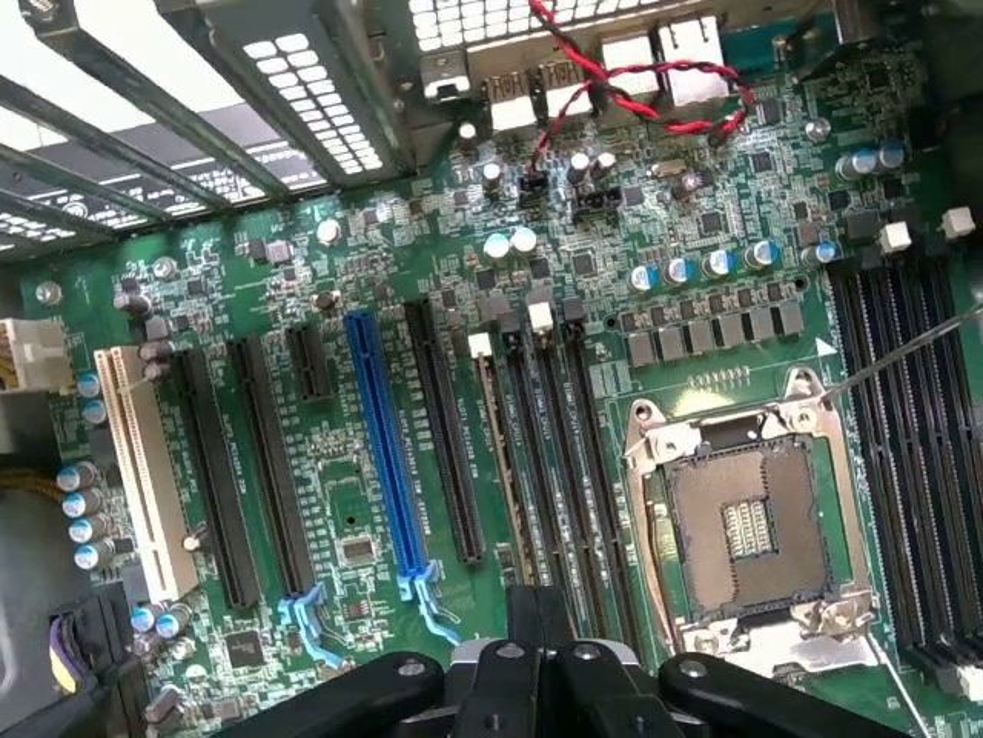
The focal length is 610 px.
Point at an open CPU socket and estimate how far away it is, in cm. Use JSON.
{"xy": [753, 525], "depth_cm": 21.1}
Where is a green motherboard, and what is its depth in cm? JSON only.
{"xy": [278, 277], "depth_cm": 21.0}
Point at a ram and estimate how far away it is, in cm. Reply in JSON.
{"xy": [506, 463], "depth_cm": 20.9}
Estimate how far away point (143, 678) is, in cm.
21.2
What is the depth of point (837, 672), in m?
0.212
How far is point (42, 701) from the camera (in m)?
0.191
